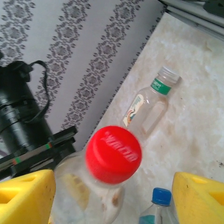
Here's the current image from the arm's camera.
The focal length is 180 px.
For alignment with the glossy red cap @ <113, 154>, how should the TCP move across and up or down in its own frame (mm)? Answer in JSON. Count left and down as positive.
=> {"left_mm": 0, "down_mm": -13}
